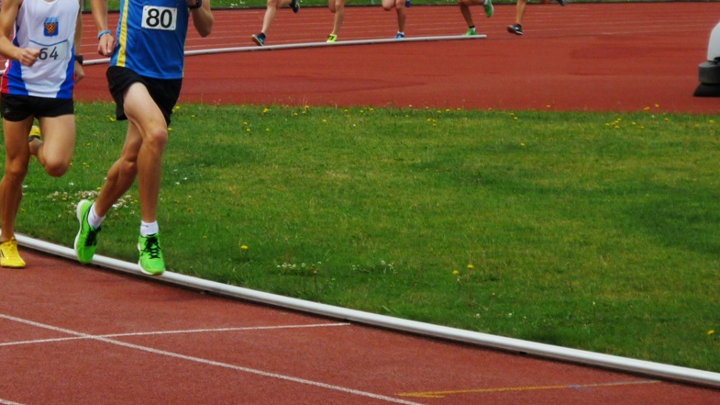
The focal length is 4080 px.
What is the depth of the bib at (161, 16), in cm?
1820.0
